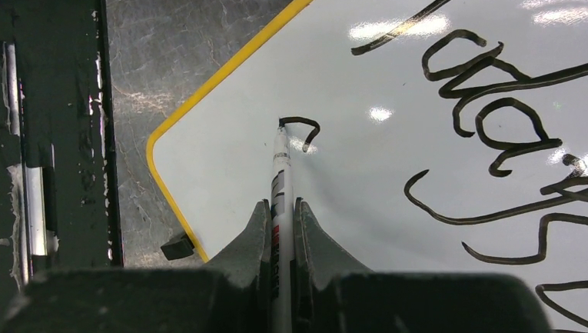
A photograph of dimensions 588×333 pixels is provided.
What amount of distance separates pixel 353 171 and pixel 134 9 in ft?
0.767

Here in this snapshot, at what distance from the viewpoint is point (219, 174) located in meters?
0.213

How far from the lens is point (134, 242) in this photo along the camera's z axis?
10.54 inches

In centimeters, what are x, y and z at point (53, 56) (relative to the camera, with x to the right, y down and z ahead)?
(-19.1, -8.7, 26.1)

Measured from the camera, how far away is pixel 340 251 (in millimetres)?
87

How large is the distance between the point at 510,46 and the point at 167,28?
251 mm

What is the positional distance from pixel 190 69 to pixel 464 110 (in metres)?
0.218

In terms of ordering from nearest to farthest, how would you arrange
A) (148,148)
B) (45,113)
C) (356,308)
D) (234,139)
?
1. (356,308)
2. (234,139)
3. (148,148)
4. (45,113)

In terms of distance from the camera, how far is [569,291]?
143 millimetres

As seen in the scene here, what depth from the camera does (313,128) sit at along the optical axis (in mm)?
173

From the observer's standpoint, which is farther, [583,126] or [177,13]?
[177,13]

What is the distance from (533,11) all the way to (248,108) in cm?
13.2

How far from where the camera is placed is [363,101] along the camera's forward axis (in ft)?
0.517

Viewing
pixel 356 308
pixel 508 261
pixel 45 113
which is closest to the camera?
pixel 356 308

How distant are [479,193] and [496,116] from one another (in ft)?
0.113

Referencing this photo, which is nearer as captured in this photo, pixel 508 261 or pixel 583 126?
pixel 583 126

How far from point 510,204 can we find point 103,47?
0.303 m

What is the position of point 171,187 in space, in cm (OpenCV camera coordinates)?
(-8.8, 1.5, 23.7)

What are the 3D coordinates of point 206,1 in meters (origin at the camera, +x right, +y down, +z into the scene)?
(-0.074, -0.140, 0.282)

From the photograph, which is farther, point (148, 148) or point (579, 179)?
point (148, 148)

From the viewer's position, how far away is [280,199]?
0.135 meters

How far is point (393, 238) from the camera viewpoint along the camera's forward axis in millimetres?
172

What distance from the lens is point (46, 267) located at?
25.7 centimetres
